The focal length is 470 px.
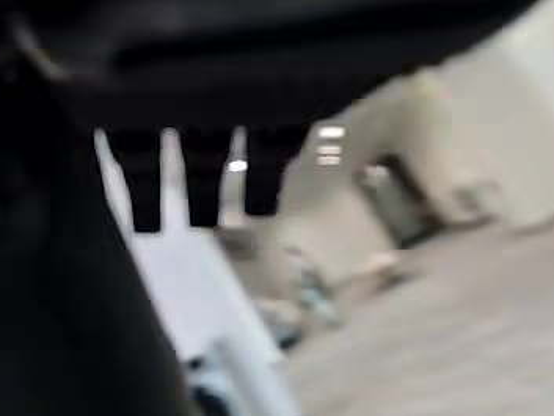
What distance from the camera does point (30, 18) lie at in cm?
5.9

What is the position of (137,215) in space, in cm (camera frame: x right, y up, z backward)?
(-4.2, -0.2, -13.7)

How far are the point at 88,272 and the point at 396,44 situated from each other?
5.9 centimetres

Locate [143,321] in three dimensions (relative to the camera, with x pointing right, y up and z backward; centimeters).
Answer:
(-2.5, -2.1, -8.3)

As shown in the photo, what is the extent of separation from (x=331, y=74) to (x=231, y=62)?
0.018m

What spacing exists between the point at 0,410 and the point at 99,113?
0.172 ft

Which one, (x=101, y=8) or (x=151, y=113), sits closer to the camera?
(x=101, y=8)

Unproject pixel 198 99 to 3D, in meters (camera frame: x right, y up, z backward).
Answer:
(-0.014, 0.019, -0.084)

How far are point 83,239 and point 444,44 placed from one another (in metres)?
0.062

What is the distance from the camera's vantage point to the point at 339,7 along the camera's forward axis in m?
0.070

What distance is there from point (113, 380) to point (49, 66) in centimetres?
5.2

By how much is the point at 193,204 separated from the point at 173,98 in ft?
0.198

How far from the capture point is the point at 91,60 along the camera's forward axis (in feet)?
0.213

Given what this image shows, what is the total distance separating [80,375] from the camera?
0.238 ft

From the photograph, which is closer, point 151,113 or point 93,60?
point 93,60

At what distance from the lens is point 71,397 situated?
0.073 metres

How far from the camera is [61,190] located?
0.070 m

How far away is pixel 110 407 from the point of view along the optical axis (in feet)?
0.251

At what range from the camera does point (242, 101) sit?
86mm

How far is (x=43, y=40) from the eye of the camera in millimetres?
62
